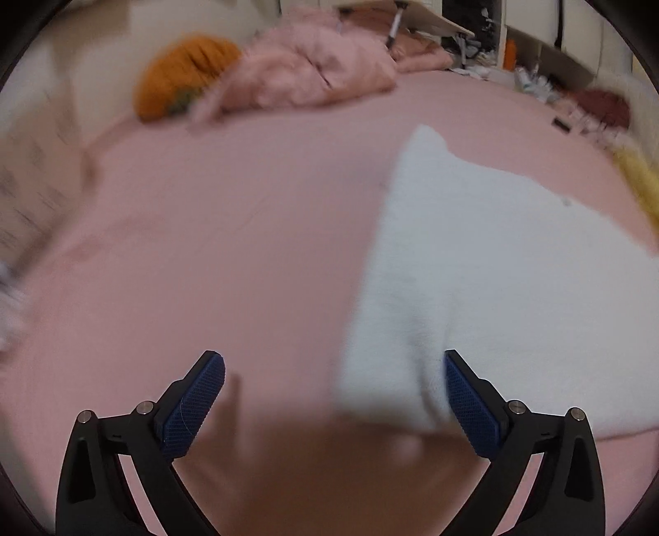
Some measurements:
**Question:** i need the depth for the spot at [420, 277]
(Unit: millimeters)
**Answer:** 152 millimetres

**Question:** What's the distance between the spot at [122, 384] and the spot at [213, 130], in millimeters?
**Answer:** 427 millimetres

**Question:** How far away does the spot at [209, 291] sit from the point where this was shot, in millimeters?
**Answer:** 165 millimetres

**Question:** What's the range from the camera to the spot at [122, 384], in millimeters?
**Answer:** 123 millimetres

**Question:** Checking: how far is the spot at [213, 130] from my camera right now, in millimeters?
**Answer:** 366 millimetres

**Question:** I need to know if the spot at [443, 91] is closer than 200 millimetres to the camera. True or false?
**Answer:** false

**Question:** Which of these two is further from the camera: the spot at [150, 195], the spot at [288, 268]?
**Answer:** the spot at [150, 195]

